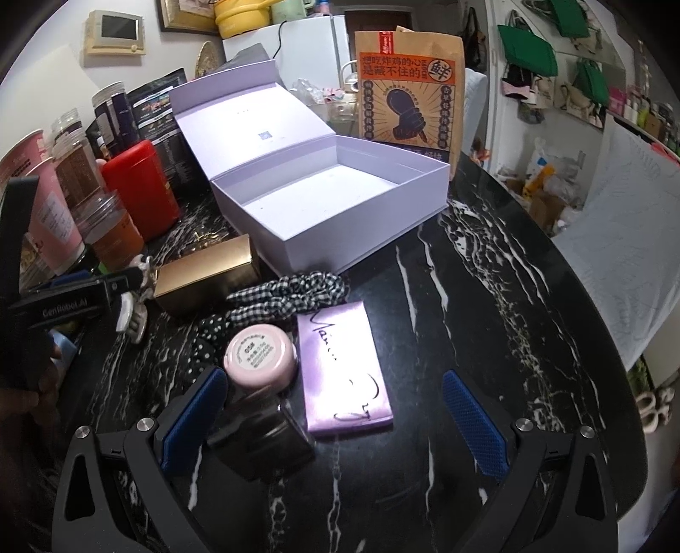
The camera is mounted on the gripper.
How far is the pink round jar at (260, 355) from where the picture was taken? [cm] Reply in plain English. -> The pink round jar at (260, 355) sits 16.1cm from the camera.
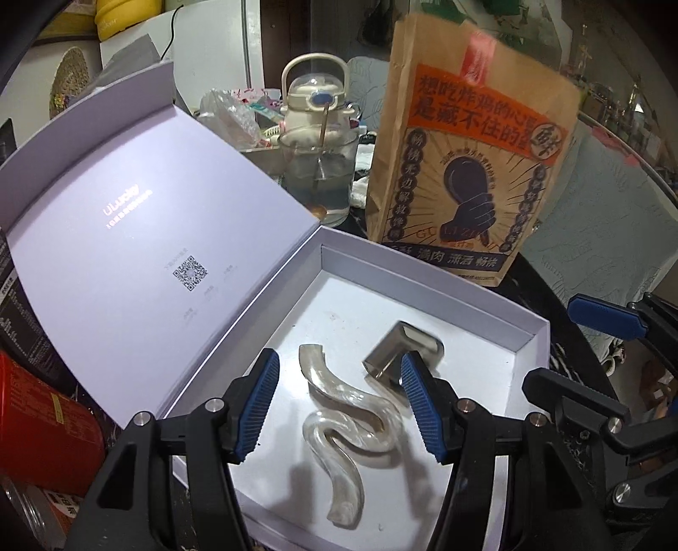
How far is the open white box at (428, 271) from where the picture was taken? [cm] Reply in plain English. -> The open white box at (428, 271) sits 20.0cm from the camera.
